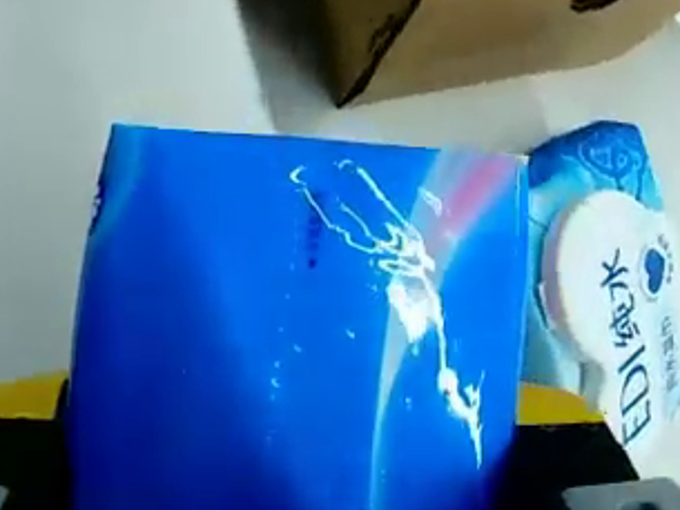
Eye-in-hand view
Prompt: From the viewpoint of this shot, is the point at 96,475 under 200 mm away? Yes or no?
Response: yes

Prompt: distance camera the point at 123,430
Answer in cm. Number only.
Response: 6.6

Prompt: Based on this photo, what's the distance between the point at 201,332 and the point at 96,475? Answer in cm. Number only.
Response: 3.2

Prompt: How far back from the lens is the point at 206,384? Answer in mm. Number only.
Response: 68

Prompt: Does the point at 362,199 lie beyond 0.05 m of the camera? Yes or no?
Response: yes

